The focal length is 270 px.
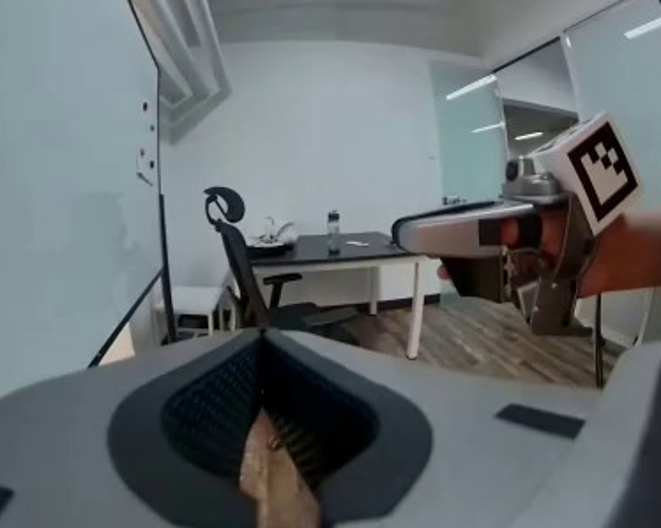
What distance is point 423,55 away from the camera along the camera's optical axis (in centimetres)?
221.2

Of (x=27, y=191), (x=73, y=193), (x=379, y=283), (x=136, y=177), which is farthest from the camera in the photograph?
(x=379, y=283)

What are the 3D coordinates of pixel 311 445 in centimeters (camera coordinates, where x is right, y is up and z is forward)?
(-0.3, -6.5, 9.2)

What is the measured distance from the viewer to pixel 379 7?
6.493 ft

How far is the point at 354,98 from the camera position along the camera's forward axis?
2134 millimetres

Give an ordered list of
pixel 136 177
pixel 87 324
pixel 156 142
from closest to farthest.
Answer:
pixel 87 324 < pixel 136 177 < pixel 156 142

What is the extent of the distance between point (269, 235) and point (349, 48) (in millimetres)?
1893

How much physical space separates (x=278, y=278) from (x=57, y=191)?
135.9 cm

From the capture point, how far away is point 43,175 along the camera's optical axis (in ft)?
0.740

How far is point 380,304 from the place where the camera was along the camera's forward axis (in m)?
2.690

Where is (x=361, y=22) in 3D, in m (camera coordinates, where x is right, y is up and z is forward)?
(0.455, 2.263, 1.976)

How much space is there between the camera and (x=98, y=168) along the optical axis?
39.8 centimetres

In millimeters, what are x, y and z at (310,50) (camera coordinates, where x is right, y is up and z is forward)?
(-77, 1894, 1928)

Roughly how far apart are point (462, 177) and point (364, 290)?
146.9cm

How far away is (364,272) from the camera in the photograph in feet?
8.344

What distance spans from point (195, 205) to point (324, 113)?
4.567 feet

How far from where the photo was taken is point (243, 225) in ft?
7.032

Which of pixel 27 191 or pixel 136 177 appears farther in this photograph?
pixel 136 177

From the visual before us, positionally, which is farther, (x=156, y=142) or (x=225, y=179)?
(x=225, y=179)

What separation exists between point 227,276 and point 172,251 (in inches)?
20.97

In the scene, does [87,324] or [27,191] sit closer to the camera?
[27,191]

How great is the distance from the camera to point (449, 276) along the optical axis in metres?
0.249

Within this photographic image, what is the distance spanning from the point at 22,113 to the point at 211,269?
2.111 meters
